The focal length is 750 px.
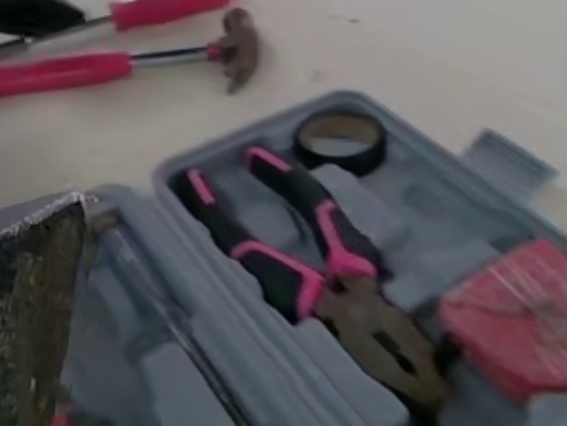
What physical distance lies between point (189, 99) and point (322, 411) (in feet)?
0.729

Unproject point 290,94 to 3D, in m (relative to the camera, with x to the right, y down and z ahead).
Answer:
(0.003, -0.067, 0.413)

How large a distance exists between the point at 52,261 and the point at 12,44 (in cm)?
43.3

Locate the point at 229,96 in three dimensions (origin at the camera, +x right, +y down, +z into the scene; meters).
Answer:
(-0.031, -0.066, 0.415)

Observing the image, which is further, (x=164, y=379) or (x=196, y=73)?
(x=196, y=73)

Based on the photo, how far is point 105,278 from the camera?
0.305 metres

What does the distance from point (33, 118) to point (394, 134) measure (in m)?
0.202

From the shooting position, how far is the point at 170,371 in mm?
264

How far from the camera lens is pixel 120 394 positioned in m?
0.263

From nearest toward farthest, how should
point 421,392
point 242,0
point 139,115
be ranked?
point 421,392 < point 139,115 < point 242,0

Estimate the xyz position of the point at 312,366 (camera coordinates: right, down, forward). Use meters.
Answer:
(0.010, 0.052, 0.258)

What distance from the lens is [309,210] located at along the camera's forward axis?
1.036 feet

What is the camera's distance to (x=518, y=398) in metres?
0.253

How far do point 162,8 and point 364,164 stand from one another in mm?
217

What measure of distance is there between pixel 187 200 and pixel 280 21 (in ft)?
0.627

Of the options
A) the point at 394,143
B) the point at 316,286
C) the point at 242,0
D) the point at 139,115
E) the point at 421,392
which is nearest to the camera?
the point at 421,392

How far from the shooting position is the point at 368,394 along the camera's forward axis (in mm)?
252

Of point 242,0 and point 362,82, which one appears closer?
point 362,82

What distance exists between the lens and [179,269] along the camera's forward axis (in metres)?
0.295

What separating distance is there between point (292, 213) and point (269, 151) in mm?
40

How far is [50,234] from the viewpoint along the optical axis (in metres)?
0.088

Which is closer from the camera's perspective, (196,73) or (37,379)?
(37,379)

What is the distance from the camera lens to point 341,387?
25.4 cm
